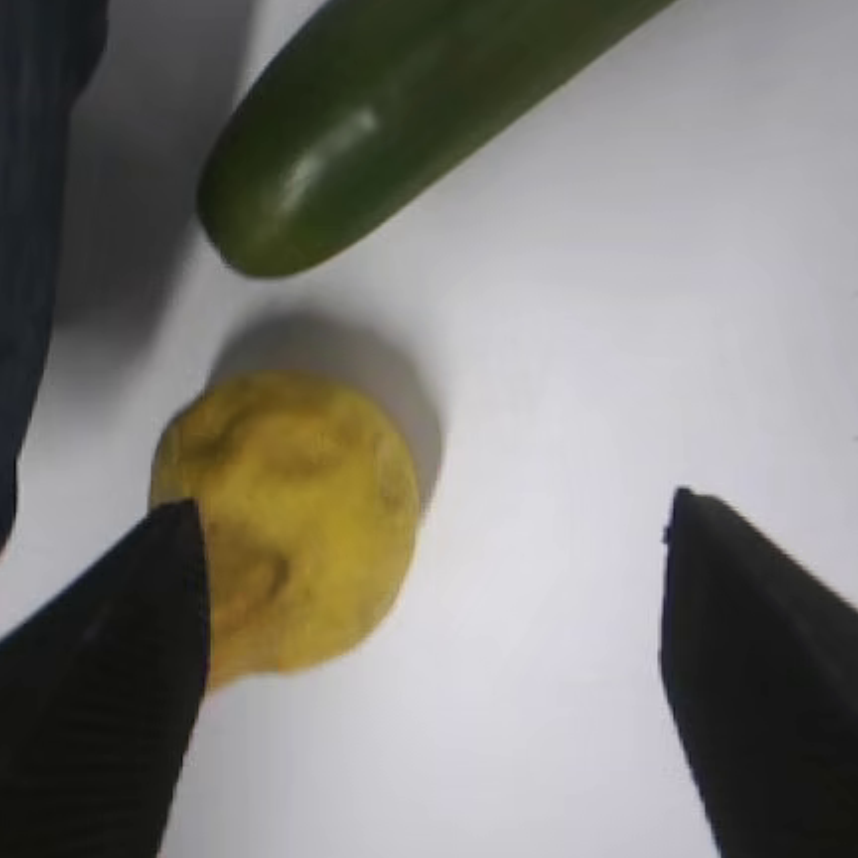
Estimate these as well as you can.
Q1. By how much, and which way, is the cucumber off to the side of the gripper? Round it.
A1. Right by 1 centimetre

